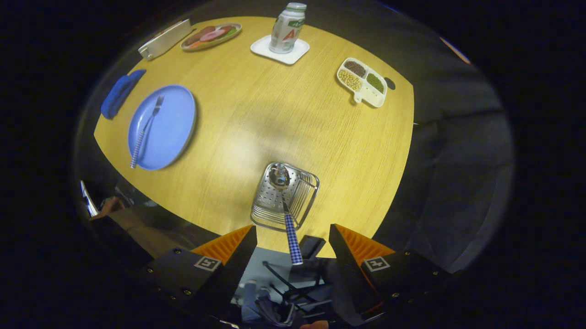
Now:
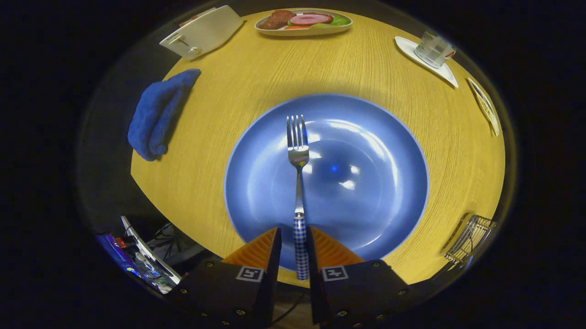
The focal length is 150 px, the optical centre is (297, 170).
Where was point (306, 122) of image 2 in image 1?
[163, 100]
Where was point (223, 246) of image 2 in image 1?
[128, 168]
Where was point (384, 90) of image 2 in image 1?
[206, 80]
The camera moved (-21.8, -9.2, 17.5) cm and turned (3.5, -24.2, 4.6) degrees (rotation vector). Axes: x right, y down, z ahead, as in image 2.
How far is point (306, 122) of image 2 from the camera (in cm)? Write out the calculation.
Same point in image 1: (163, 100)
Lens distortion: too large to triangulate
Estimated depth: about 14.1 cm
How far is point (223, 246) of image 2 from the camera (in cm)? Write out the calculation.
Same point in image 1: (128, 168)
Lens distortion: too large to triangulate
Estimated depth: about 18.1 cm
